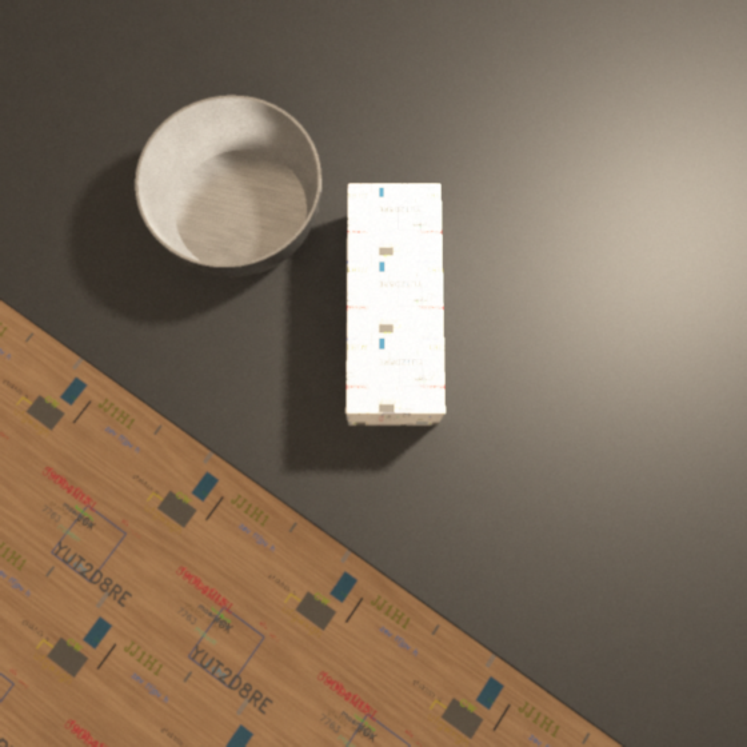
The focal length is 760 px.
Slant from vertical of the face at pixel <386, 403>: 90°
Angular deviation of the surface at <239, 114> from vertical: 9°
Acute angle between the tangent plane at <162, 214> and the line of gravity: 18°
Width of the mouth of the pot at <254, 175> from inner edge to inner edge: 6 inches
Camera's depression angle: 78°
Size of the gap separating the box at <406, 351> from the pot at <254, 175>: 1 inch
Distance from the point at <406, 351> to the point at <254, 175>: 9 inches
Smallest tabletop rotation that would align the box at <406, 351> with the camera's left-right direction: 90°
